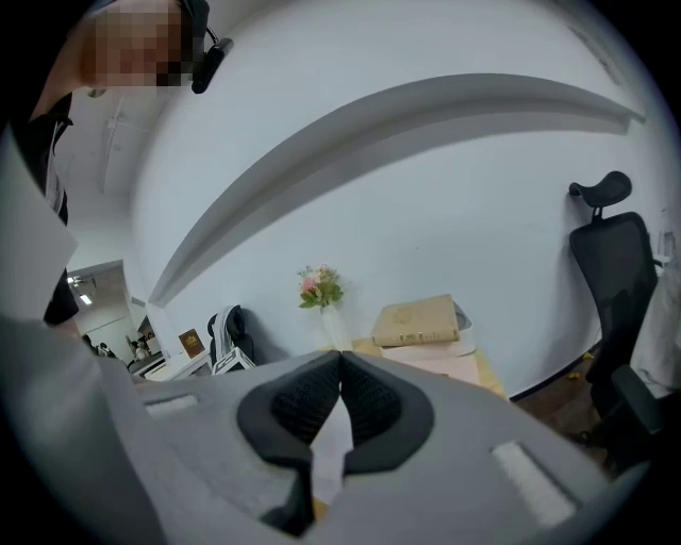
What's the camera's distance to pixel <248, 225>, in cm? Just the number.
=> 70.4
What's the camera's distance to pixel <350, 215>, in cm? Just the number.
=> 56.6
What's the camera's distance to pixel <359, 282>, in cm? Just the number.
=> 60.5
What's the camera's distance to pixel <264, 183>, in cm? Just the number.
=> 59.3
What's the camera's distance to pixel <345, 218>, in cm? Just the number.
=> 57.4
